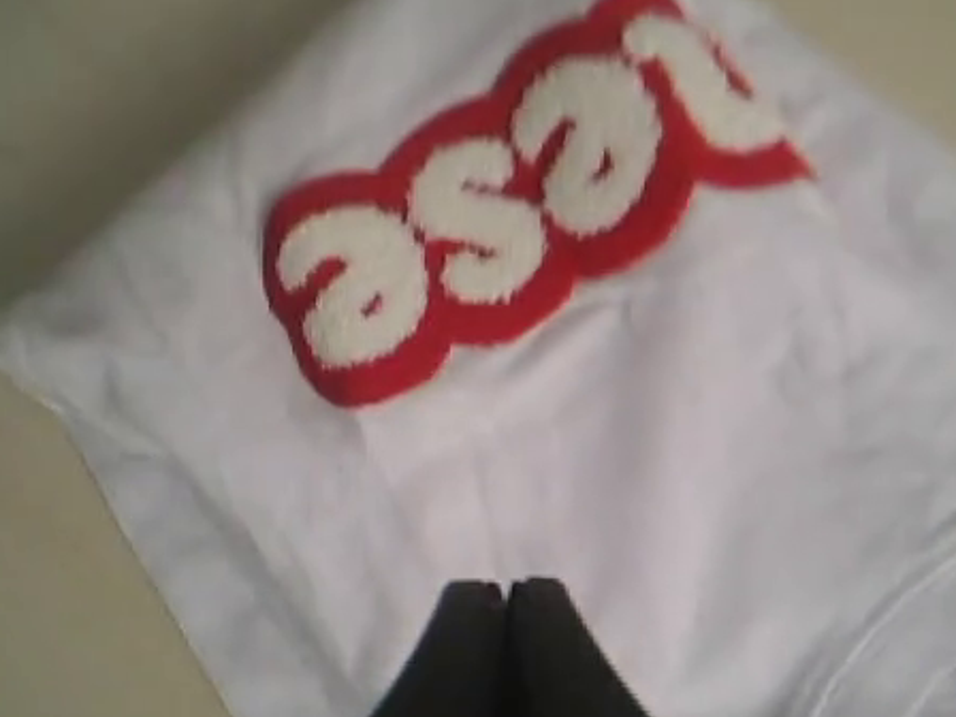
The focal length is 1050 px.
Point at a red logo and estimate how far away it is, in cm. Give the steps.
Pixel: (540, 184)
Edges: (280, 321), (735, 69)
Size in pixels = √((735 − 280)² + (321 − 69)²) = 520 px
True size ≈ 15.0 cm
Depth = focal length × true size ÷ size in pixels = 1050 × 15.0 ÷ 520 = 30.3 cm
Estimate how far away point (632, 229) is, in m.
0.28
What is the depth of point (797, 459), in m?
0.27
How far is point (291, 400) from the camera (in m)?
0.30
